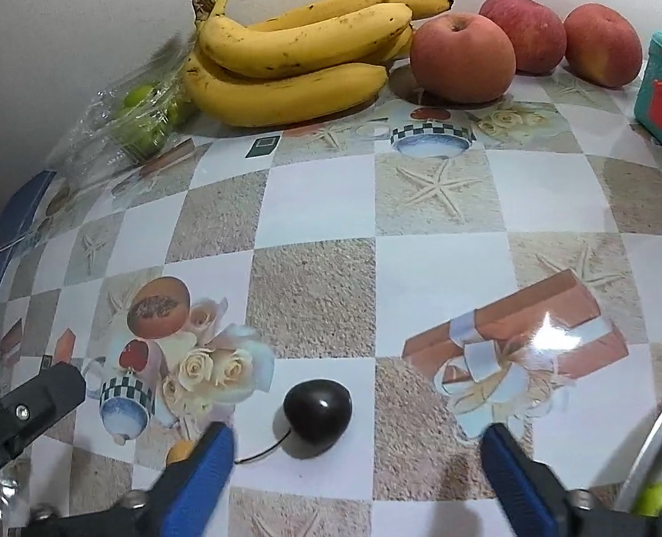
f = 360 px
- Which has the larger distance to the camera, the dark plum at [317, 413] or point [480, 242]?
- point [480, 242]
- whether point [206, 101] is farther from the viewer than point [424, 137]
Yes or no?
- yes
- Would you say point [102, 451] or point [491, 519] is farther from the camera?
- point [102, 451]
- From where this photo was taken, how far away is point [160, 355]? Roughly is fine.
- ~18 cm
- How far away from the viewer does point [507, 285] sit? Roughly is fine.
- ~15 cm
